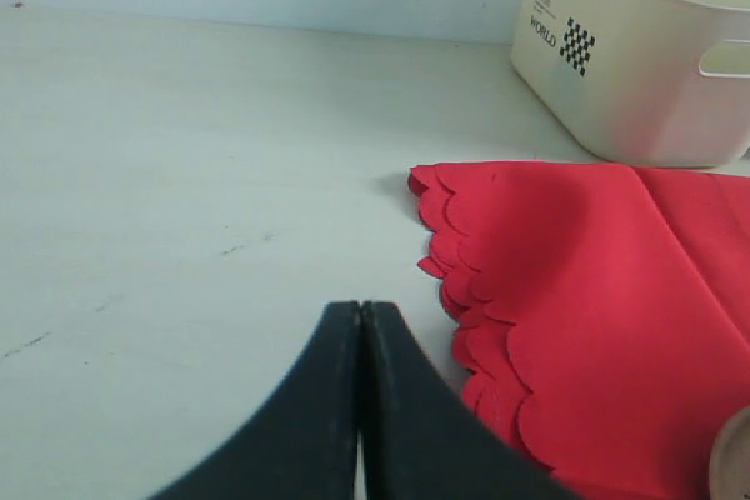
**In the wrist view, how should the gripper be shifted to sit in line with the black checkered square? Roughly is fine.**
18 cm to the right and 0 cm up.

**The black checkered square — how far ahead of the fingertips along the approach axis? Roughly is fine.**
41 cm from the fingertips.

